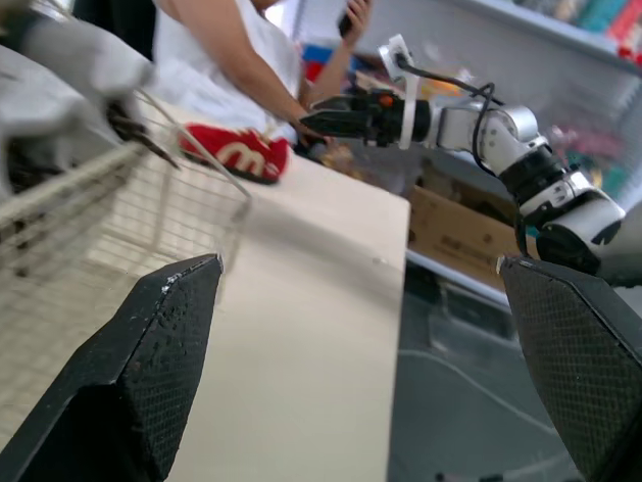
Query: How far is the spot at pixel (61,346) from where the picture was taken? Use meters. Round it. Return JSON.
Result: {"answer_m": 0.27}
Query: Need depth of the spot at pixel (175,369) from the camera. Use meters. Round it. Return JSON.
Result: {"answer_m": 0.07}
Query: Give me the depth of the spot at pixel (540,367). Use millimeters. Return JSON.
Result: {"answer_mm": 84}
